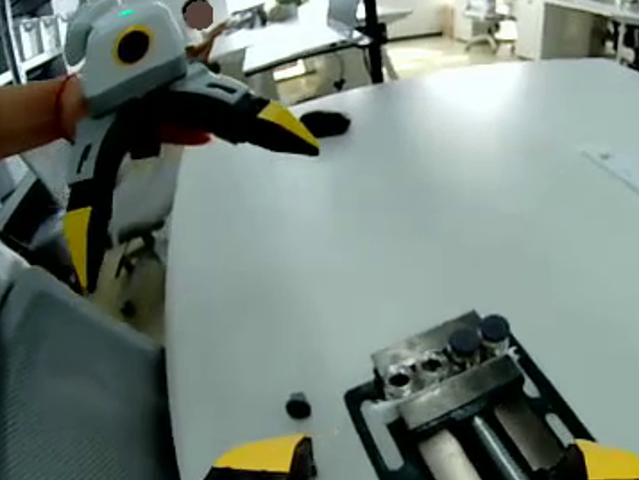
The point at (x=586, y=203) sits 0.358 meters from the camera.
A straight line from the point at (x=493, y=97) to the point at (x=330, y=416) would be 0.642 meters long.
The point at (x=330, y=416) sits 0.255 meters from the camera.
